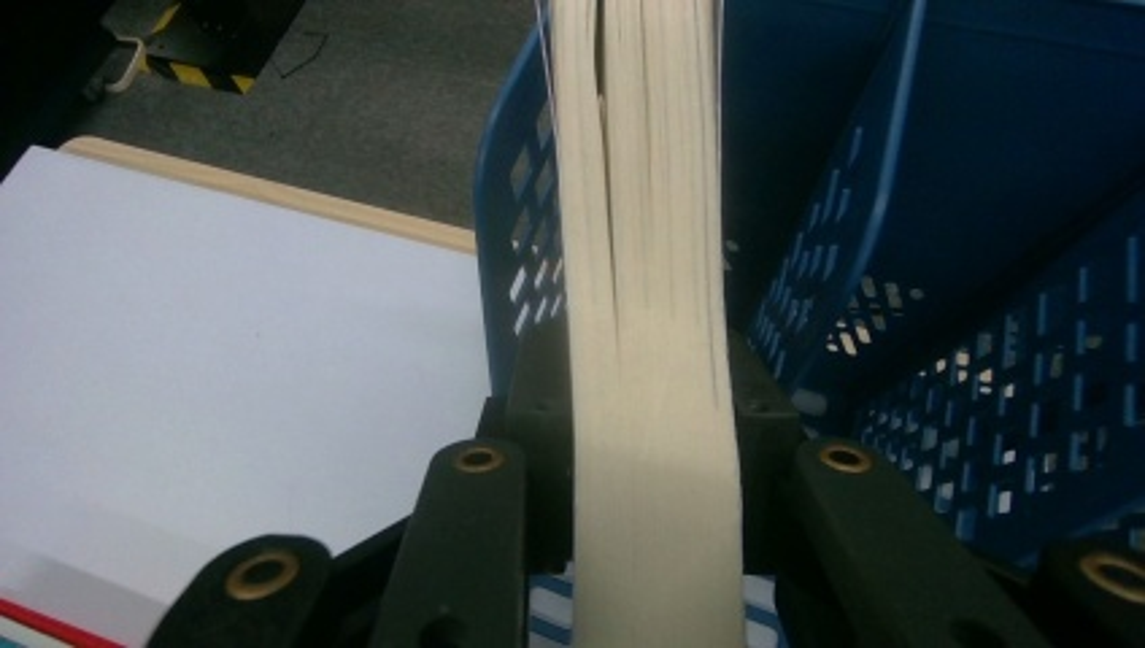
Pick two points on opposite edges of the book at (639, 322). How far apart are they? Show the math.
Physical size ≈ 2.1 cm
Edges: (569, 325), (723, 319)
Size in pixels = √((723 − 569)² + (325 − 319)²) = 154 px
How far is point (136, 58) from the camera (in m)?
1.374
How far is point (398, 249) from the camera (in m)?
0.433
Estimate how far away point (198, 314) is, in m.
0.423
